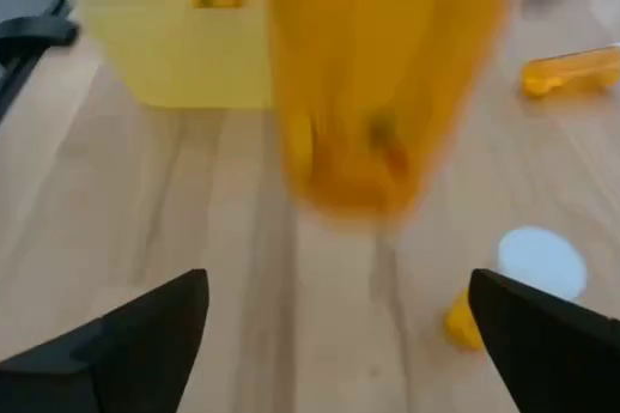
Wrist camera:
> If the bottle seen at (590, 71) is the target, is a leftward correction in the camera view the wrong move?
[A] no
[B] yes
B
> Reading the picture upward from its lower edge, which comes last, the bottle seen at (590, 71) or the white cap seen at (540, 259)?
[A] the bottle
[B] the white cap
A
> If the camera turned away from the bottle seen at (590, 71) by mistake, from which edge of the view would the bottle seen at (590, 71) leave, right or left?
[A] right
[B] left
A
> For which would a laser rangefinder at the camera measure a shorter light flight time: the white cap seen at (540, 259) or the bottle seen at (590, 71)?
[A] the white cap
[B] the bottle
A
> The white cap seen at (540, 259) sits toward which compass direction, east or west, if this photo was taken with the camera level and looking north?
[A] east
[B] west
A
